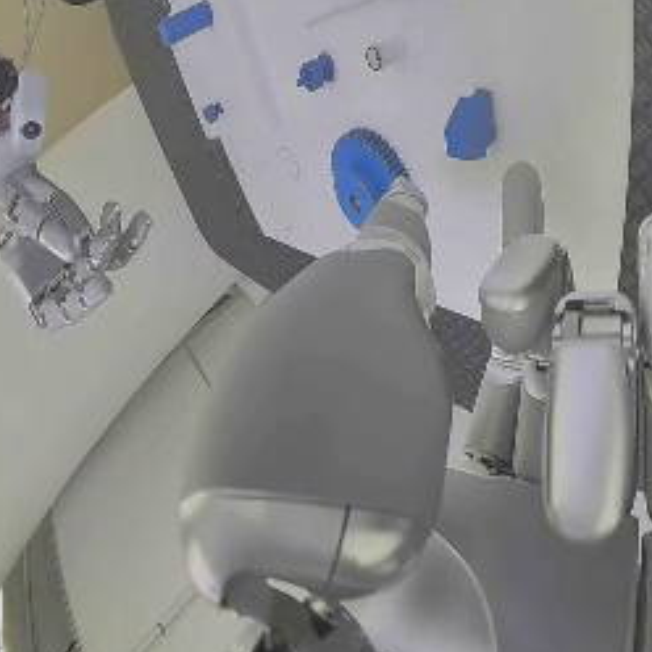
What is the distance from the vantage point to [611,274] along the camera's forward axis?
11.7 cm

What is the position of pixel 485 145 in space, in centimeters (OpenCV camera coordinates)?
(6.0, -5.7, 12.2)

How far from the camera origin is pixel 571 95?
9.1 centimetres

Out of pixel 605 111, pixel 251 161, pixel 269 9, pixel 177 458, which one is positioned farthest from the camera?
pixel 177 458

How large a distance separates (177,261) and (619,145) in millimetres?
1736

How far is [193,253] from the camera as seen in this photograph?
1.655 m

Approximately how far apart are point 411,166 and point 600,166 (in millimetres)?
100

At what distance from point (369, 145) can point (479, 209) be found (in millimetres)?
65

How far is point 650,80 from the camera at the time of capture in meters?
0.068

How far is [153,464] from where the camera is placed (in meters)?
1.347

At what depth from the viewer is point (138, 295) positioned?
1524 mm

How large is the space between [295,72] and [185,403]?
4.725ft

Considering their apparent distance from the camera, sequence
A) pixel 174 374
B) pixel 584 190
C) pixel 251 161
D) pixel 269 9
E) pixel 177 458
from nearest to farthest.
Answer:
pixel 584 190 → pixel 269 9 → pixel 251 161 → pixel 177 458 → pixel 174 374

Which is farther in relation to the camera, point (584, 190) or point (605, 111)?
point (584, 190)

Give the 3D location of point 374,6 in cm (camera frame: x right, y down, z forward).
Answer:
(1.4, -11.4, 13.5)

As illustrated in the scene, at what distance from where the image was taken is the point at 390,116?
0.555ft

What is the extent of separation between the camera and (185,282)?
5.500 feet

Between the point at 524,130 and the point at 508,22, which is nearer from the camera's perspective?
the point at 508,22

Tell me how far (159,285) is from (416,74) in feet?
5.437

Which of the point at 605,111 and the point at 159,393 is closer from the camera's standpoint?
the point at 605,111

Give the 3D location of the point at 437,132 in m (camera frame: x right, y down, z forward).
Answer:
(0.050, -0.073, 0.151)

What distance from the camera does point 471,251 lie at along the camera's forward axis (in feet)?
0.595

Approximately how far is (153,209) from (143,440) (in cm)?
74.8
